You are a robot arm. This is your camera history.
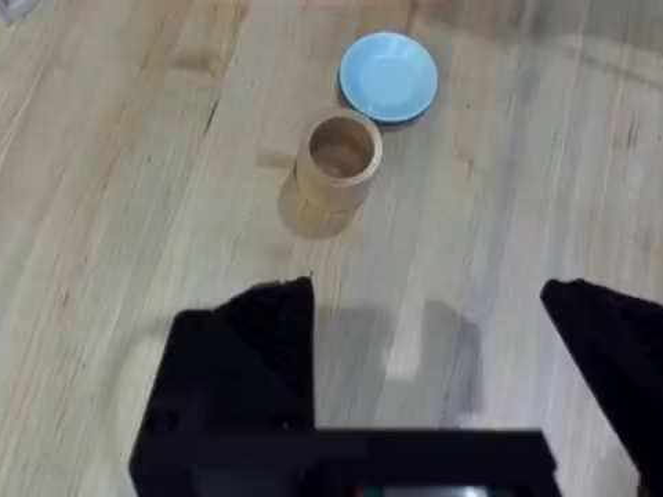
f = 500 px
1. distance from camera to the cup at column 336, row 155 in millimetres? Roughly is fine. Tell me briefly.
Approximately 384 mm.
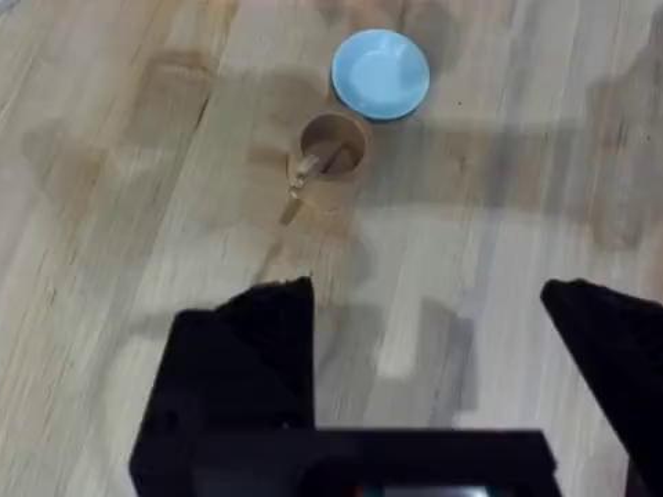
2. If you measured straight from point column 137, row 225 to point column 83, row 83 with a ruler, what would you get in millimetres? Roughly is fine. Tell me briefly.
roughly 124 mm
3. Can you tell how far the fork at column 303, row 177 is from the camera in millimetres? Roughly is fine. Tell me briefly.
The depth is 344 mm.
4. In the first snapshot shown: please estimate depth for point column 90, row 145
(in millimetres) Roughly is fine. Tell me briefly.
It's 382 mm away.
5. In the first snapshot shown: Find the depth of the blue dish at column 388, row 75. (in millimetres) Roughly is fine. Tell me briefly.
Approximately 413 mm.
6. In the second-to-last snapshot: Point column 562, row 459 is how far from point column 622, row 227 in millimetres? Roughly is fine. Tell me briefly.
Looks like 186 mm.
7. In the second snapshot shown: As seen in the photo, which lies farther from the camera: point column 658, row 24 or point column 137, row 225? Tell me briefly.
point column 658, row 24
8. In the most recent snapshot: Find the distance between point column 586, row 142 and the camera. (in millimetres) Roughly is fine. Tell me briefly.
Roughly 426 mm from the viewpoint.
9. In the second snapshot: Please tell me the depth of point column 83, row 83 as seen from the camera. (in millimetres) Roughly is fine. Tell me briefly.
Point column 83, row 83 sits about 387 mm away.
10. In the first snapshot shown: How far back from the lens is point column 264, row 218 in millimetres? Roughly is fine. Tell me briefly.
About 382 mm from the camera.
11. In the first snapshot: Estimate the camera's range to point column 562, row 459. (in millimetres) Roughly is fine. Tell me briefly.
Close to 363 mm.
